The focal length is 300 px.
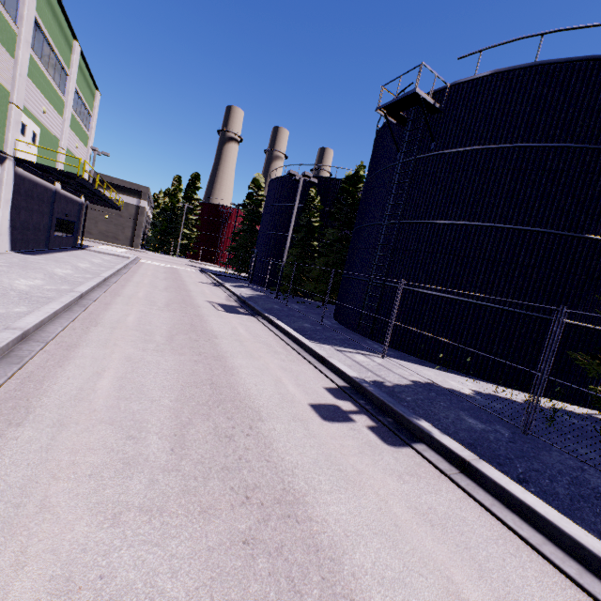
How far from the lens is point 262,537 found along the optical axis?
10.1 feet

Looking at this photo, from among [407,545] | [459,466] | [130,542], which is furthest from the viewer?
[459,466]

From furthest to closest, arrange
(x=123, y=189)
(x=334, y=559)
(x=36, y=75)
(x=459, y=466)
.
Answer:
(x=123, y=189) → (x=36, y=75) → (x=459, y=466) → (x=334, y=559)

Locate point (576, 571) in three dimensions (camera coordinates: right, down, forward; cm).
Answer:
(317, 312, 346)

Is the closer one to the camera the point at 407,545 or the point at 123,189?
the point at 407,545

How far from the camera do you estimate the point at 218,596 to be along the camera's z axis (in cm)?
246

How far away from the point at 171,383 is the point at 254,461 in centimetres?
269

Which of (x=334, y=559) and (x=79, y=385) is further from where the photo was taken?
(x=79, y=385)

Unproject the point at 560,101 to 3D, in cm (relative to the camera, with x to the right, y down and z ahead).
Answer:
(952, -729, 1102)

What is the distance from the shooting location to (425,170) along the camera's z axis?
1398cm

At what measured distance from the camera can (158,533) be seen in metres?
2.87

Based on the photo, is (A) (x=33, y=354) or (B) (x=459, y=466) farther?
(A) (x=33, y=354)

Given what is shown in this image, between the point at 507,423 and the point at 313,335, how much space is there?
26.0 feet

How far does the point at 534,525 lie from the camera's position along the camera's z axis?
408cm

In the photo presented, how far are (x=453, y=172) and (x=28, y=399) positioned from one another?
15.4 meters

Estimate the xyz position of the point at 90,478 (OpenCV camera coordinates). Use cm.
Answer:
(-232, 197, 333)

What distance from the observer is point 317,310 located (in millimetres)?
23031

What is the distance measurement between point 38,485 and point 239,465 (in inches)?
84.6

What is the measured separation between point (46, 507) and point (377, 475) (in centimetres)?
400

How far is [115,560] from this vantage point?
8.41 feet

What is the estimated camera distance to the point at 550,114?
11141 mm

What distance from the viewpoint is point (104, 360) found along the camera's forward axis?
251 inches

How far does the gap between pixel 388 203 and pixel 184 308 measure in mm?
11065
